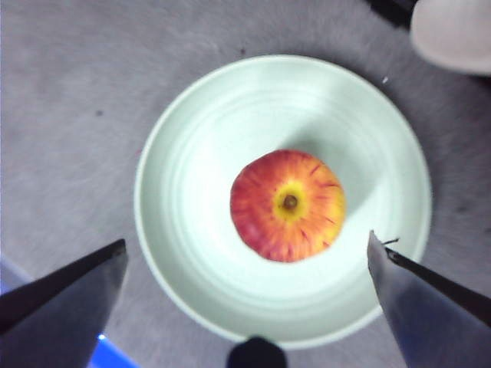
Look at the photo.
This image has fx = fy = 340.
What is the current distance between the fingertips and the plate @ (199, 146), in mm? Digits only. 140
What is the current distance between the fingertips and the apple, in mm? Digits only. 65
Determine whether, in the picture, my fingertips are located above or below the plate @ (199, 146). below
